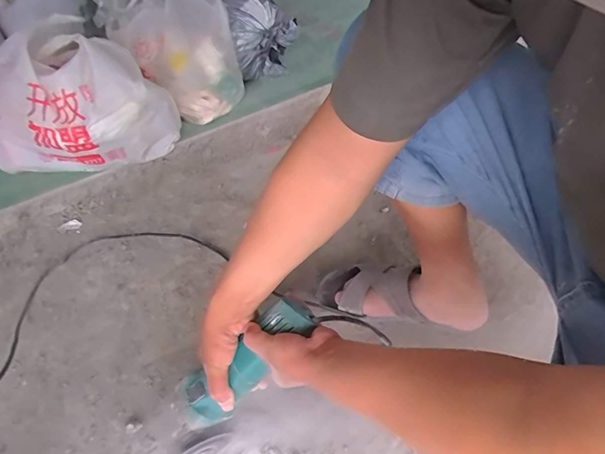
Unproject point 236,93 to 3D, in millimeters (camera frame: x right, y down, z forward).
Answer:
(-165, -331, 976)

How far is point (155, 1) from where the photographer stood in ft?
2.759

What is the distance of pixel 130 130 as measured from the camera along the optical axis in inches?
31.31

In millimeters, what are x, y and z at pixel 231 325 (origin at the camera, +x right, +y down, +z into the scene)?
(-86, 118, 472)

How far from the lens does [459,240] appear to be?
52.9 centimetres

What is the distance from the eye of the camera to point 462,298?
56.9cm

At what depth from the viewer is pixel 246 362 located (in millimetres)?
489

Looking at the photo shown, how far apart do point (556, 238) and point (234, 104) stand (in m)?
0.797

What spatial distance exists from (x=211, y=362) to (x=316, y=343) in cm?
13.4

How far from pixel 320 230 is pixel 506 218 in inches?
7.46

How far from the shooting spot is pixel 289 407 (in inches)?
22.53

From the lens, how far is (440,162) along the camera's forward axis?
412 mm

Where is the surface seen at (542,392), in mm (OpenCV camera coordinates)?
(131, 91, 221)

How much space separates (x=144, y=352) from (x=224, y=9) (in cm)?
76.0

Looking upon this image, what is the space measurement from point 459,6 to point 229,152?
77.9 centimetres

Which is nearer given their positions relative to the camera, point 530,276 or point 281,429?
point 281,429

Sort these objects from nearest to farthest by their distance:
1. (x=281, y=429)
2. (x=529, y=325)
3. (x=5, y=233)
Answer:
(x=281, y=429) → (x=529, y=325) → (x=5, y=233)

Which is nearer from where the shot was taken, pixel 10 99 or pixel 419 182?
pixel 419 182

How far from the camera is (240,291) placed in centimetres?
44.7

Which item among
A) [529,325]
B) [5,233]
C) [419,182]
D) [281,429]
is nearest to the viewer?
[419,182]

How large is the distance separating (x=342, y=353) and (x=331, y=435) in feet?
0.753

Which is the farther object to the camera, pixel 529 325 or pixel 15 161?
pixel 15 161

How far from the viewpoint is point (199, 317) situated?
0.689 metres
